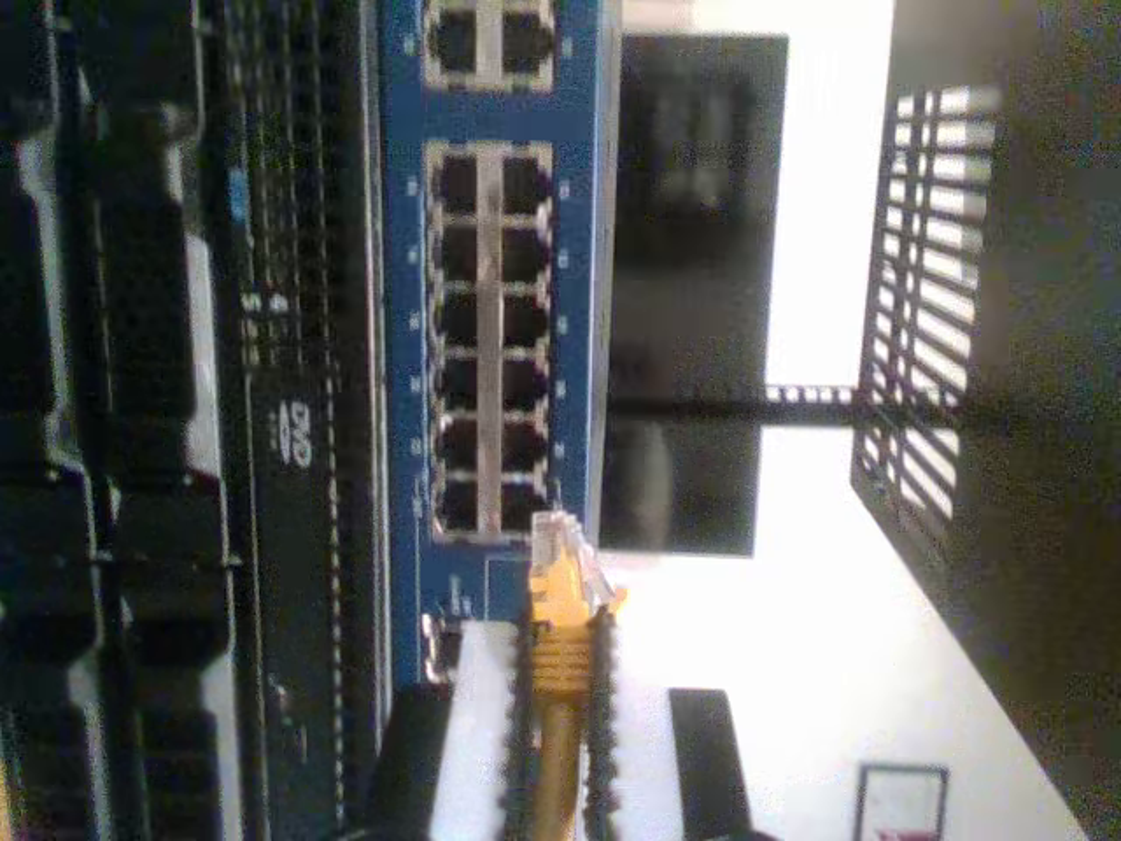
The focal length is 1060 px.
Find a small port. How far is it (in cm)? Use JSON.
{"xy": [522, 179], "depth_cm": 21.8}
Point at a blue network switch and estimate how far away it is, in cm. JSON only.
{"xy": [500, 88], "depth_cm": 21.3}
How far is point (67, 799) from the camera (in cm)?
24.0
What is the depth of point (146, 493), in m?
0.23
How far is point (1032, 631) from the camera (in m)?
0.37
